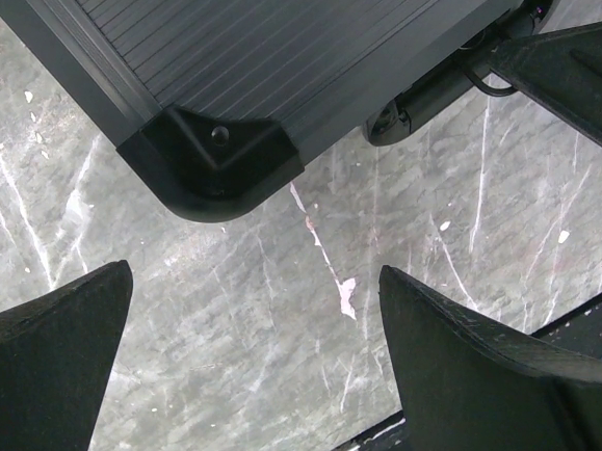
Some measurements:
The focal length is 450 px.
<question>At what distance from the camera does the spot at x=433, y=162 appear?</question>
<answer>29.6 cm</answer>
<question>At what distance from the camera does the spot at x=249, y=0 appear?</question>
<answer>13.9 cm</answer>
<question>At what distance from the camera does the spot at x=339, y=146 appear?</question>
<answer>27.3 cm</answer>
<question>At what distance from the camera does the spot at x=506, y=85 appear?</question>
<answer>29.1 cm</answer>
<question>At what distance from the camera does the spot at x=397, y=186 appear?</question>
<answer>29.5 cm</answer>
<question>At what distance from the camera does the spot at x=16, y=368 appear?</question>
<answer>8.0 cm</answer>
